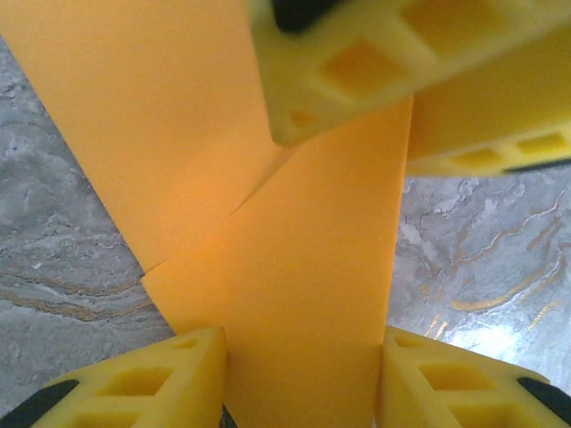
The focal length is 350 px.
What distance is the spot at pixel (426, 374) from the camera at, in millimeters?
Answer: 68mm.
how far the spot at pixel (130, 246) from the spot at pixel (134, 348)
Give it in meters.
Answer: 0.028m.
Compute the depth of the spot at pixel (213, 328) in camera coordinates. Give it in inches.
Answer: 3.4in.
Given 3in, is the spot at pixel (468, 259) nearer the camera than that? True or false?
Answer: False.
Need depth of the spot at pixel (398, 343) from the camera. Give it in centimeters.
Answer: 7.8cm.
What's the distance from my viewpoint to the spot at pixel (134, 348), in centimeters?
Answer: 9.5cm.
